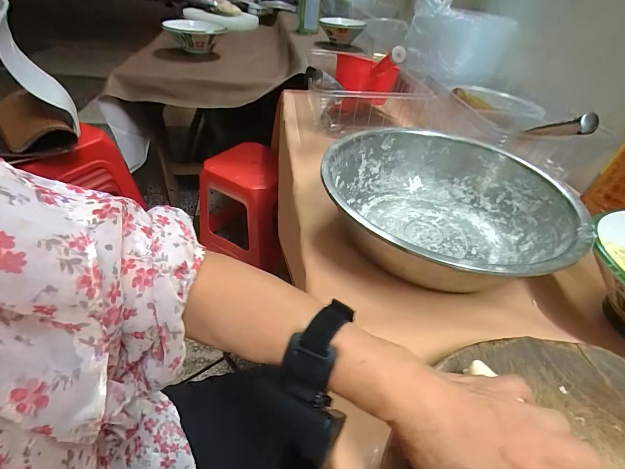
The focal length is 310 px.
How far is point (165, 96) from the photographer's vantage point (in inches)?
39.42

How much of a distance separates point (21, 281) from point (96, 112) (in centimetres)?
113.5

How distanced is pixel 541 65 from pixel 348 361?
1.124 metres

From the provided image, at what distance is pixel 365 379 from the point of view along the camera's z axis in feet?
0.694

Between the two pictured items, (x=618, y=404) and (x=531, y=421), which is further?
(x=618, y=404)

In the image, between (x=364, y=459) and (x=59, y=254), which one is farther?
(x=364, y=459)

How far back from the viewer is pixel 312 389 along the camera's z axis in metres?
0.233

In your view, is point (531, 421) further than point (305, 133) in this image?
No

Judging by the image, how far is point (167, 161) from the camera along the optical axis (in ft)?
4.936

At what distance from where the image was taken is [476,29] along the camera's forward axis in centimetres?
77.9

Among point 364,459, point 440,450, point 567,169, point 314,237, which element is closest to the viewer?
point 440,450

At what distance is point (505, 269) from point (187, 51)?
1.306 metres

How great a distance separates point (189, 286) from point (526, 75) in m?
1.055

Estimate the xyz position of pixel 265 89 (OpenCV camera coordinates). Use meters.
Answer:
(-0.153, -0.475, 1.021)

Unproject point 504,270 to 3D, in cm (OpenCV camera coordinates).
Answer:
(18.7, 3.5, 30.3)

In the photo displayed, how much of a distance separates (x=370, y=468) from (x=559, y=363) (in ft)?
0.696

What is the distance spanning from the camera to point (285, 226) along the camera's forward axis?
3.086ft

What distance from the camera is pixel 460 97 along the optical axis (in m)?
0.723

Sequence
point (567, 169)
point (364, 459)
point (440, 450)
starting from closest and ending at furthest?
1. point (440, 450)
2. point (364, 459)
3. point (567, 169)

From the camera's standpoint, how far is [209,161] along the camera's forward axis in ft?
3.534

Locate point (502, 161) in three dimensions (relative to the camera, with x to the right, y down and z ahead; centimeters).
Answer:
(31.3, -12.0, 51.4)

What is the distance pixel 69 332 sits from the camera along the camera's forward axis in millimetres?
164

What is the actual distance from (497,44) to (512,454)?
92.6 centimetres
